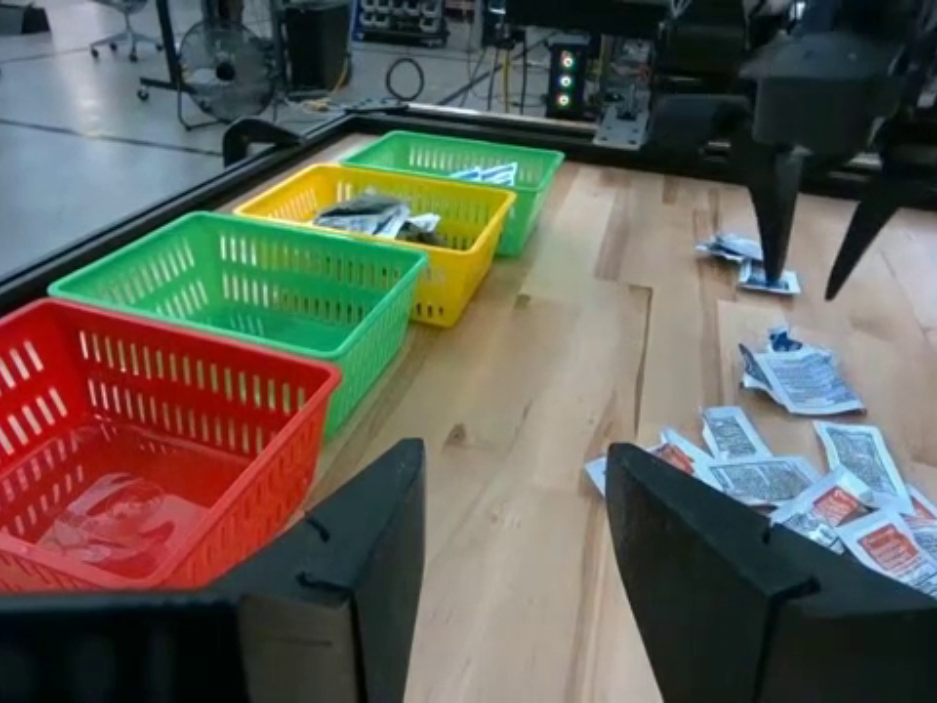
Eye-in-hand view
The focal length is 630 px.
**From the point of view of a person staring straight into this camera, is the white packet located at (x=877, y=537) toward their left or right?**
left

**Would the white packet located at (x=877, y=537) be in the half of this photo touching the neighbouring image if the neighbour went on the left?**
no

